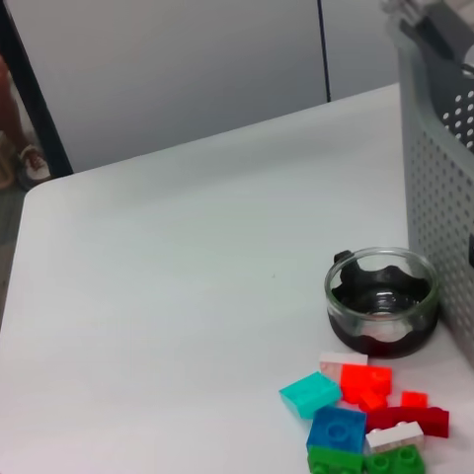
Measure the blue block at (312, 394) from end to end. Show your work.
Actual size ≈ 3.4 cm
Endpoints: (289, 407), (335, 383)
Size in pixels = √((335 − 289)² + (407 − 383)²) = 52 px
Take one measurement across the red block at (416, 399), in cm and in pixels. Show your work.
Actual size ≈ 1.5 cm
Endpoints: (401, 398), (426, 400)
Size in pixels = √((426 − 401)² + (400 − 398)²) = 25 px
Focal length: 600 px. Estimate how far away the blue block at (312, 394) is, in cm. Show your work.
Depth = focal length × actual size / size in pixels = 600 × 3.4 / 52 = 39.2 cm
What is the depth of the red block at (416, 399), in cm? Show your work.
Depth = focal length × actual size / size in pixels = 600 × 1.5 / 25 = 36.0 cm
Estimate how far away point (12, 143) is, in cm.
248.7
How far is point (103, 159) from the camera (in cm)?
85.3
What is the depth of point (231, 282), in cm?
52.3
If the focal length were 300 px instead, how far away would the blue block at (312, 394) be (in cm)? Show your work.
Depth = focal length × actual size / size in pixels = 300 × 3.4 / 52 = 19.6 cm
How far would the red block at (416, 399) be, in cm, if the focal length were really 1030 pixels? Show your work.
Depth = focal length × actual size / size in pixels = 1030 × 1.5 / 25 = 61.8 cm
